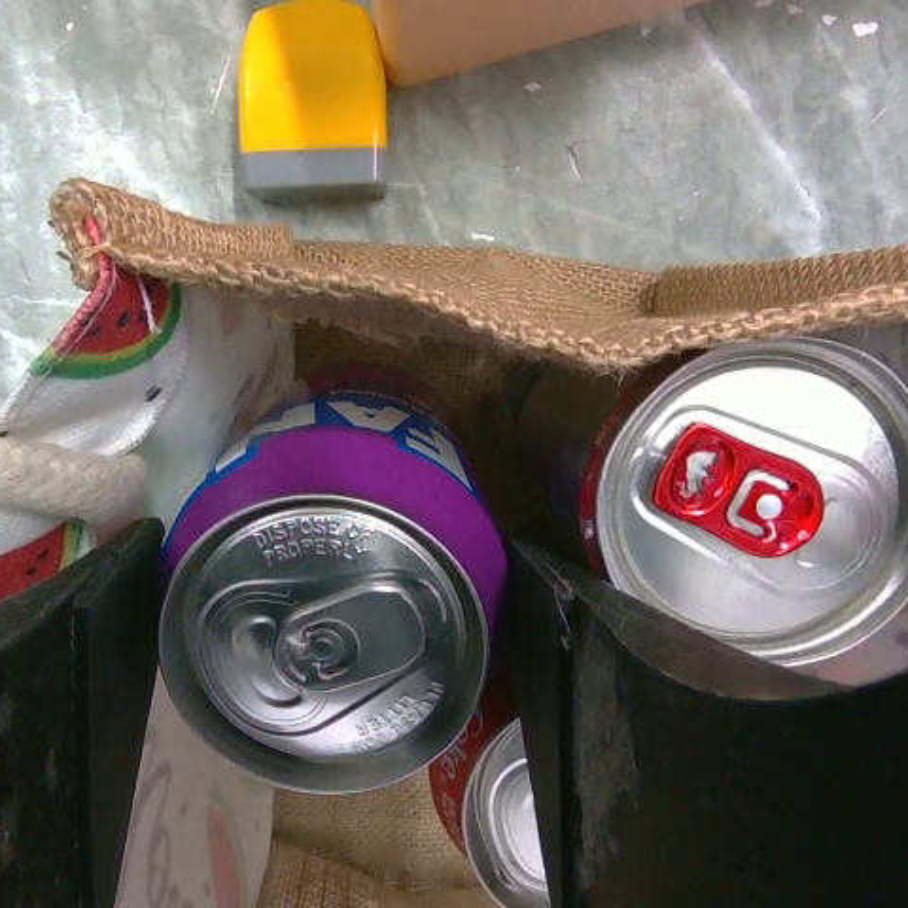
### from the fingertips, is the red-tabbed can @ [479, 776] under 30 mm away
no

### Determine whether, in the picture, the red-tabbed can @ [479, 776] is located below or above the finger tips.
below

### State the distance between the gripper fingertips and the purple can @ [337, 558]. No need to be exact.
43 mm

